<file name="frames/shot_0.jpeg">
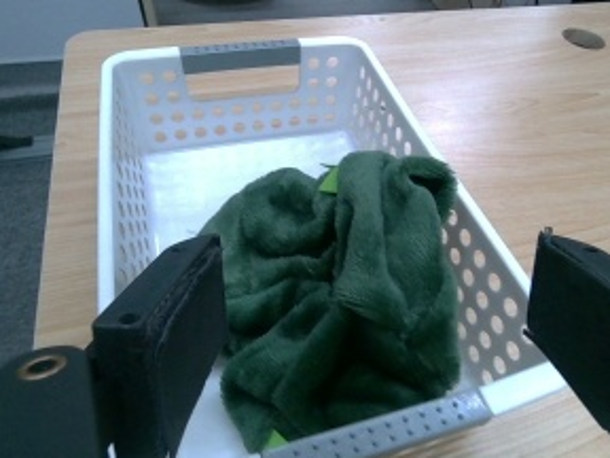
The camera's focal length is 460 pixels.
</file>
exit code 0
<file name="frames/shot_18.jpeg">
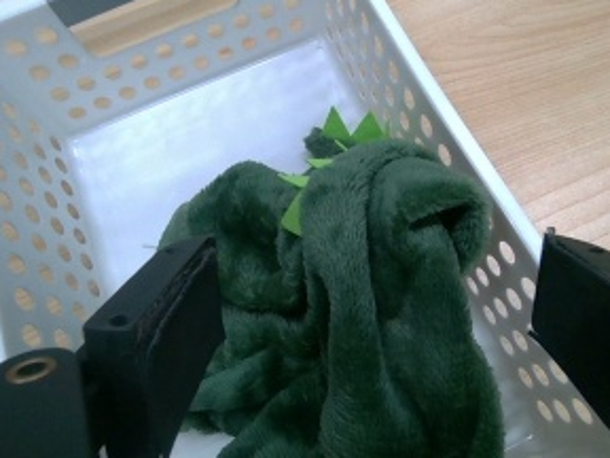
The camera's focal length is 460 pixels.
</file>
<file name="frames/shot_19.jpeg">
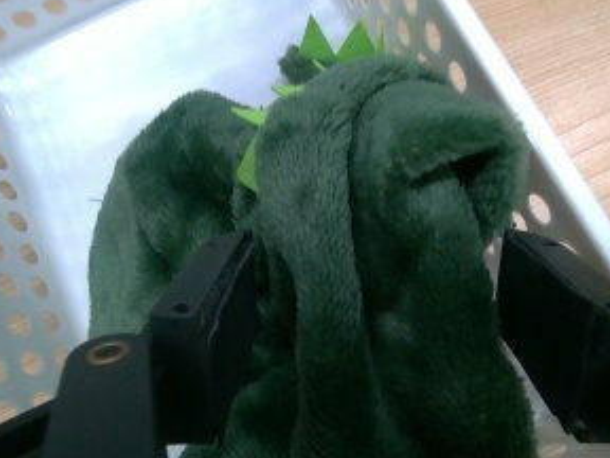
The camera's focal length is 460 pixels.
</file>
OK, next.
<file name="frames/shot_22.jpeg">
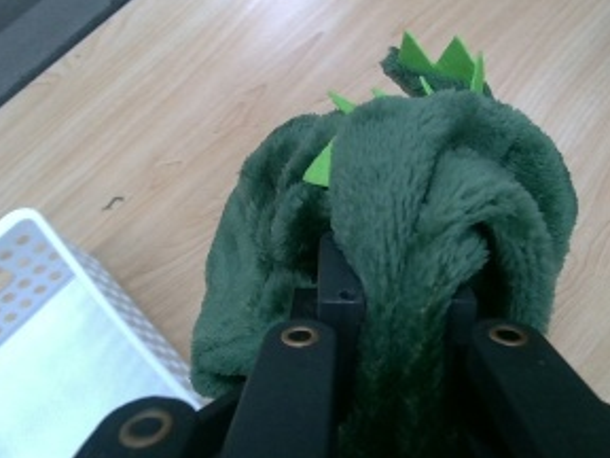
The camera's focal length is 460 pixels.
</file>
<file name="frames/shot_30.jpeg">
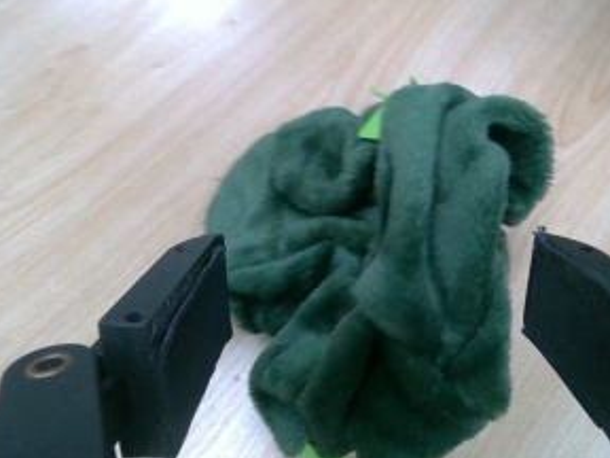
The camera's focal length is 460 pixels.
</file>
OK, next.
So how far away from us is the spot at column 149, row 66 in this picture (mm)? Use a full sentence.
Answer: The distance from the camera to the spot at column 149, row 66 comes out to 292 mm.
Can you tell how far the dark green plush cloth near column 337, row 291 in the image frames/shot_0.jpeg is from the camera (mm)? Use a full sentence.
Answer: In camera coordinates, the dark green plush cloth near column 337, row 291 in the image frames/shot_0.jpeg has a depth of 176 mm.
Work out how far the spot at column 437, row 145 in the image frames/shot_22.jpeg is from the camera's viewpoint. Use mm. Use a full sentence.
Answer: Relative to the camera, the spot at column 437, row 145 in the image frames/shot_22.jpeg sits at a depth of 81 mm.
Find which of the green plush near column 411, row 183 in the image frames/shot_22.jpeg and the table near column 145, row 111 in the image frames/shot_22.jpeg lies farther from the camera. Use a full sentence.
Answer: Seen from the camera, of the green plush near column 411, row 183 in the image frames/shot_22.jpeg and the table near column 145, row 111 in the image frames/shot_22.jpeg the further one is the table.
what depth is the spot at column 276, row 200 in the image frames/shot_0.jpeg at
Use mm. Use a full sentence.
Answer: The z-distance from the camera to the spot at column 276, row 200 in the image frames/shot_0.jpeg is 248 mm.
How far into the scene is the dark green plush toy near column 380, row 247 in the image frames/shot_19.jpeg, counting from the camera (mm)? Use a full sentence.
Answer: The distance between the lens and the dark green plush toy near column 380, row 247 in the image frames/shot_19.jpeg is 86 mm.
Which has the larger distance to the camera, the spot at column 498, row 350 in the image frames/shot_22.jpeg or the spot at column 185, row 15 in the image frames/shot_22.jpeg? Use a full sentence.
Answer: Between the spot at column 498, row 350 in the image frames/shot_22.jpeg and the spot at column 185, row 15 in the image frames/shot_22.jpeg, the object deeper in the scene is the spot at column 185, row 15 in the image frames/shot_22.jpeg.
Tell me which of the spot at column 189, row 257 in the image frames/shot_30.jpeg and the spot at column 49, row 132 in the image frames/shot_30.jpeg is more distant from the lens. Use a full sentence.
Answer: Seen from the camera, of the spot at column 189, row 257 in the image frames/shot_30.jpeg and the spot at column 49, row 132 in the image frames/shot_30.jpeg the further one is the spot at column 49, row 132 in the image frames/shot_30.jpeg.
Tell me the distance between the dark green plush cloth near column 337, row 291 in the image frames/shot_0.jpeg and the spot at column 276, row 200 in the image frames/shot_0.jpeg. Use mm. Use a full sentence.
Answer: A straight line from the dark green plush cloth near column 337, row 291 in the image frames/shot_0.jpeg to the spot at column 276, row 200 in the image frames/shot_0.jpeg would be 87 mm long.
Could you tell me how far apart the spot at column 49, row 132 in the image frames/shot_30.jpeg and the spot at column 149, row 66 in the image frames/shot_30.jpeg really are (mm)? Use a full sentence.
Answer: The actual distance between the spot at column 49, row 132 in the image frames/shot_30.jpeg and the spot at column 149, row 66 in the image frames/shot_30.jpeg is close to 70 mm.
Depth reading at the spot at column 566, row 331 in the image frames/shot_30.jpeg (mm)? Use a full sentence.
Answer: The distance between the lens and the spot at column 566, row 331 in the image frames/shot_30.jpeg is 85 mm.
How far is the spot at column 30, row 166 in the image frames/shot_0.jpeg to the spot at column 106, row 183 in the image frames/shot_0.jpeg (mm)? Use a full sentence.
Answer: The spot at column 106, row 183 in the image frames/shot_0.jpeg lies at a distance from the spot at column 30, row 166 in the image frames/shot_0.jpeg of about 1130 mm.
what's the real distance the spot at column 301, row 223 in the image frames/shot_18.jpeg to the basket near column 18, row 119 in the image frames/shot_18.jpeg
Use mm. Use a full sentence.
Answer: The distance of the spot at column 301, row 223 in the image frames/shot_18.jpeg from the basket near column 18, row 119 in the image frames/shot_18.jpeg is about 163 mm.
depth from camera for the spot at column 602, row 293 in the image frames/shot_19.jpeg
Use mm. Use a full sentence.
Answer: The spot at column 602, row 293 in the image frames/shot_19.jpeg sits 69 mm from the camera.
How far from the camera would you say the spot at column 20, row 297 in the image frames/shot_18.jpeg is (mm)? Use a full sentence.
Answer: The spot at column 20, row 297 in the image frames/shot_18.jpeg lies at roughly 166 mm from the camera.
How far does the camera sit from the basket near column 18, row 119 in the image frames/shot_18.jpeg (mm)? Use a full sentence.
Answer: The basket near column 18, row 119 in the image frames/shot_18.jpeg is at a depth of 220 mm.
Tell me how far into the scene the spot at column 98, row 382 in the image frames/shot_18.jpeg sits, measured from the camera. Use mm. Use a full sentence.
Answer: The camera depth at the spot at column 98, row 382 in the image frames/shot_18.jpeg is 68 mm.
